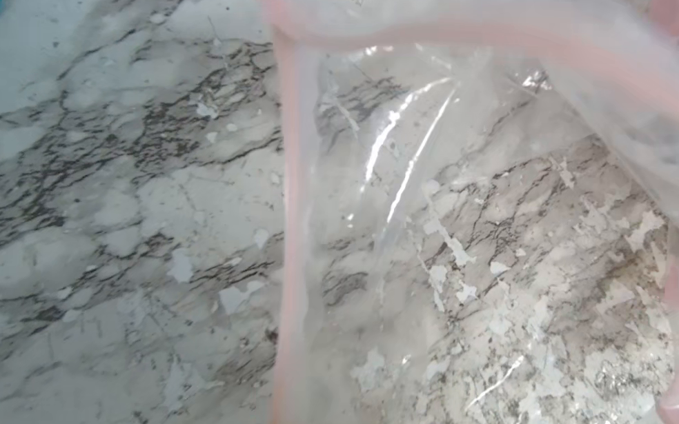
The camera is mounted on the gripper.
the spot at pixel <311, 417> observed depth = 18.7 cm
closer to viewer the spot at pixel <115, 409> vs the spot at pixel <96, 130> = The spot at pixel <115, 409>
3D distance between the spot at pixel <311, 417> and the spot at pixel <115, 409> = 6.8 cm
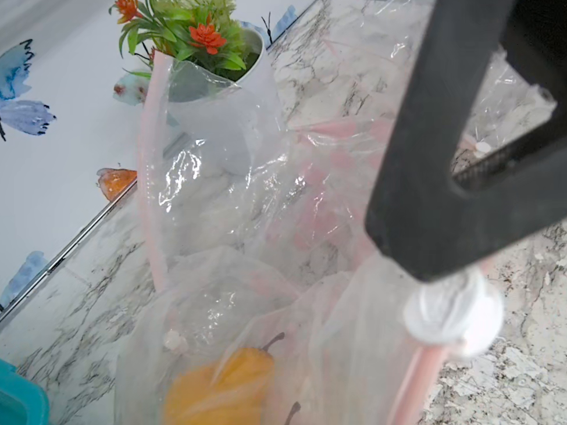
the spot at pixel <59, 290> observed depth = 50.1 cm
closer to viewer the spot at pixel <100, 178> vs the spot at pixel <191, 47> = The spot at pixel <191, 47>
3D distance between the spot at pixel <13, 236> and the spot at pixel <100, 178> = 12.0 cm
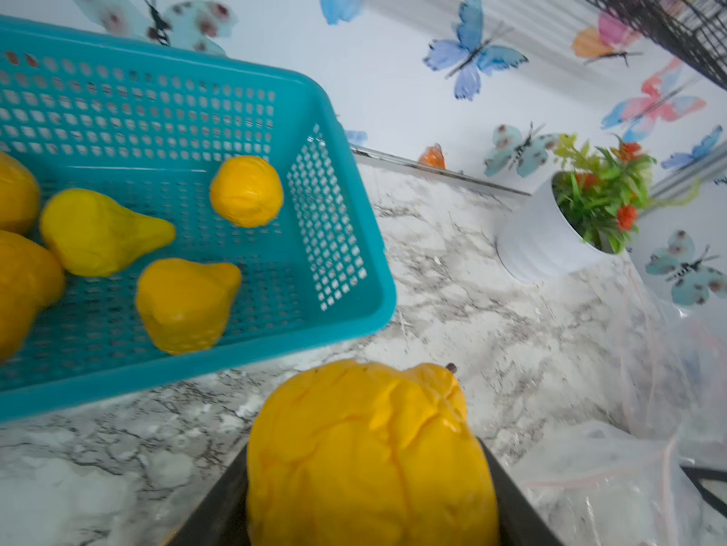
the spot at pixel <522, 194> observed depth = 60.3 cm
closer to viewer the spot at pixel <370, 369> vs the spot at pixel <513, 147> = The spot at pixel <370, 369>
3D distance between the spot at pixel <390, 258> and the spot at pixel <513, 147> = 32.7 cm
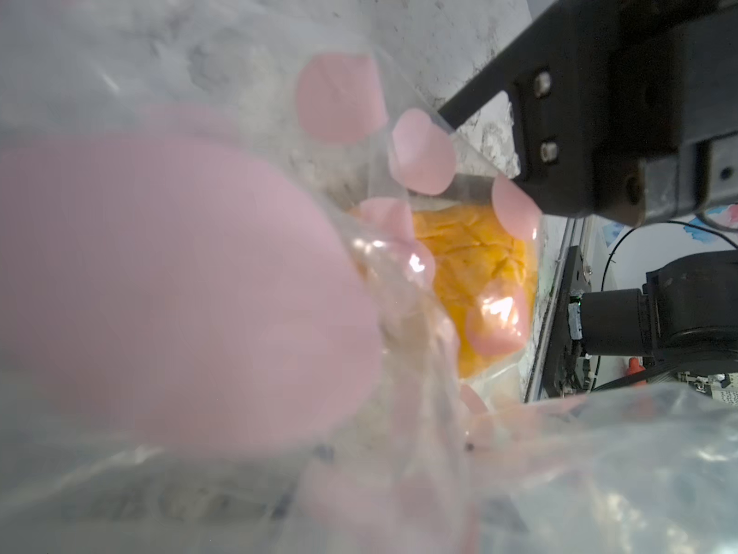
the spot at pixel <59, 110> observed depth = 7.8 cm
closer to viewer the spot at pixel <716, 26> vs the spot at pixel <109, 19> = The spot at pixel <716, 26>
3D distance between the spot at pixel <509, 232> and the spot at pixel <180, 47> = 11.9 cm
